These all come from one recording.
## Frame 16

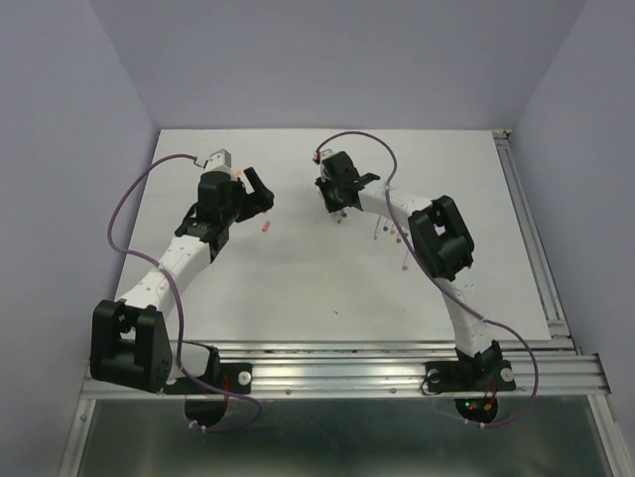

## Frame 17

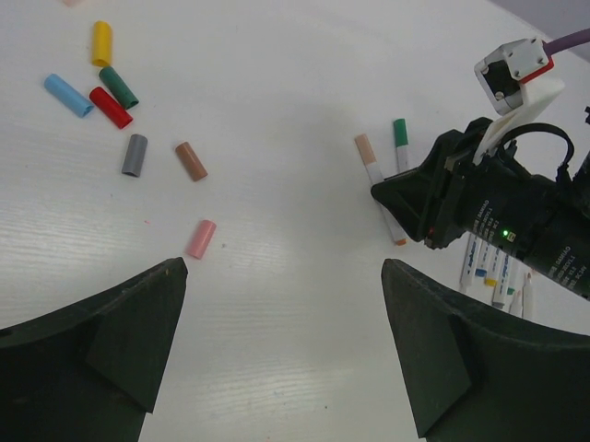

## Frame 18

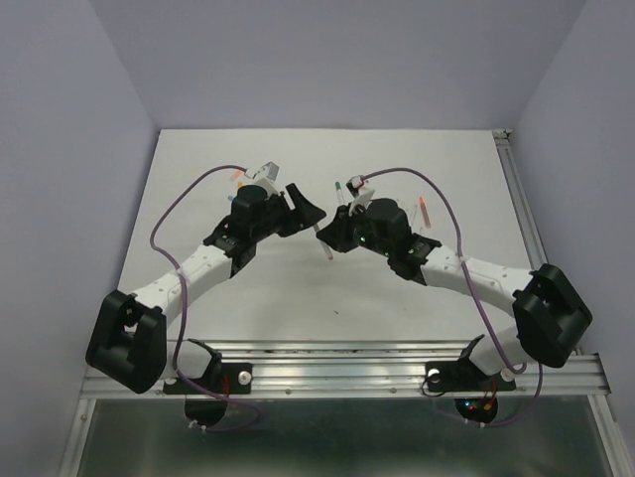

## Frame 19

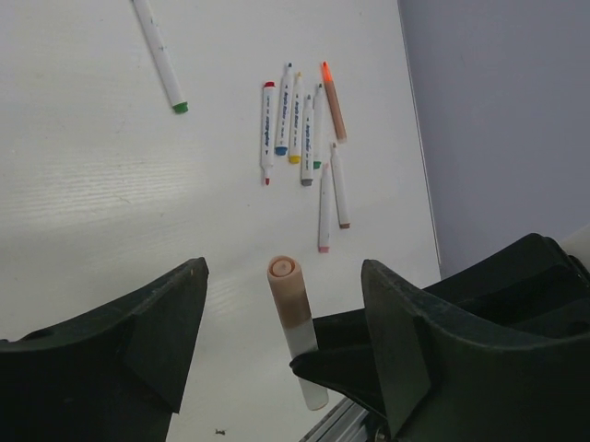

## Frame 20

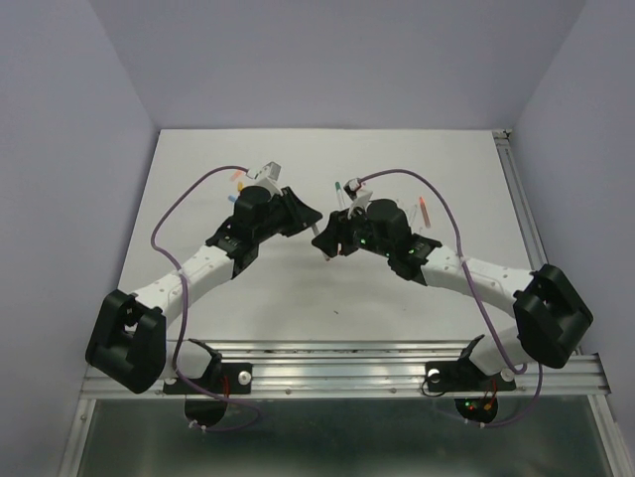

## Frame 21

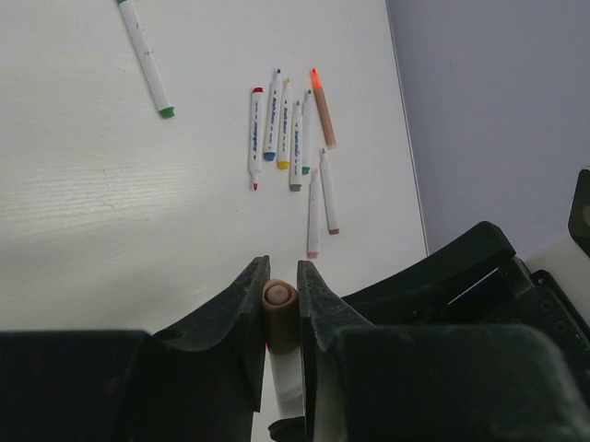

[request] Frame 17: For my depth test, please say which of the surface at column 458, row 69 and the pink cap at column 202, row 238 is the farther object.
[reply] the surface at column 458, row 69
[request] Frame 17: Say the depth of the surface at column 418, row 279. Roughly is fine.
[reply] 115 mm
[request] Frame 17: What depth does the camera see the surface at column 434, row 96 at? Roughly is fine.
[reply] 431 mm
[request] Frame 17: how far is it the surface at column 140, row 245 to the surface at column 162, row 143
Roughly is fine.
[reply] 81 mm
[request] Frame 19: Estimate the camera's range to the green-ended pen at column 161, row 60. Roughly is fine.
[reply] 292 mm
